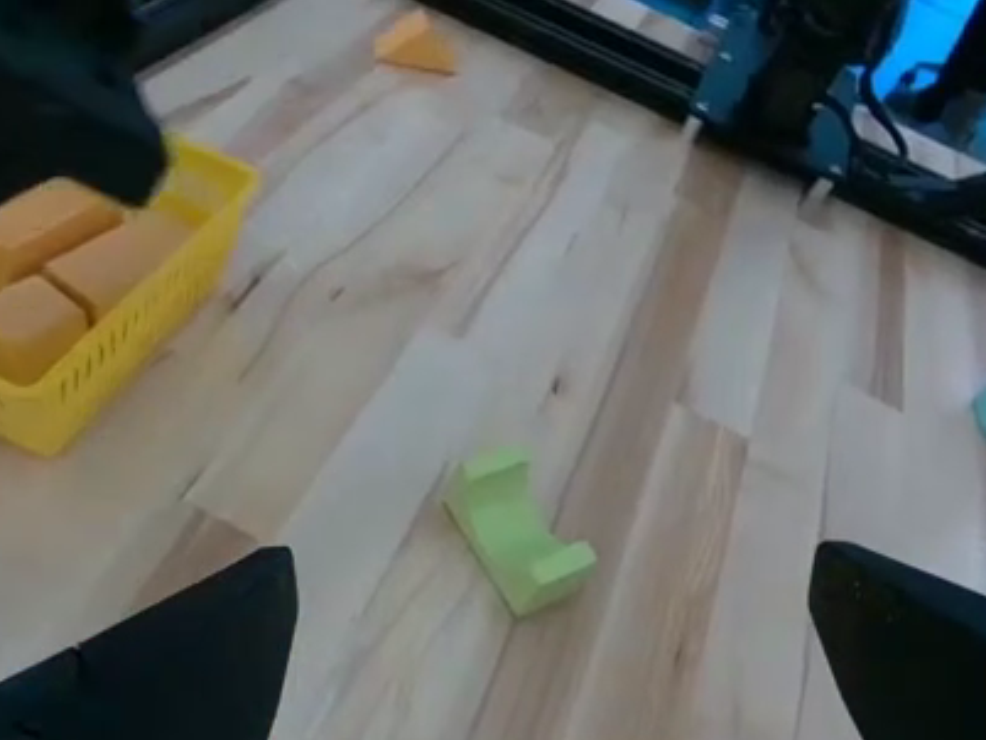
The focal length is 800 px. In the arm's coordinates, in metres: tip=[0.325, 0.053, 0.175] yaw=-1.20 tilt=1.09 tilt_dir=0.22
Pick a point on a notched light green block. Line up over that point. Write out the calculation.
Notched light green block: at (535, 567)
Spot straight below the gripper: below the image
Gap right in the image ≈ 0.054 m
Gap up in the image ≈ 0.103 m
Image right, in the arm's axes = (cos(yaw), sin(yaw)) = (cos(-1.20), sin(-1.20)) = (0.362, -0.932)
Image up, in the arm's axes = (-sin(yaw), cos(yaw)) = (0.932, 0.362)
Move = gap right · image right + gap up · image up = 0.054 · (0.362, -0.932) + 0.103 · (0.932, 0.362) = (0.116, -0.013) m
New position = tip + move = (0.325, 0.053) + (0.116, -0.013) = (0.441, 0.040) m
Length of the move = √(0.116² + (-0.013)²) = 0.117 m
Lined up before moving (within 0.02 m)? 0.117 ≥ 0.02, so no
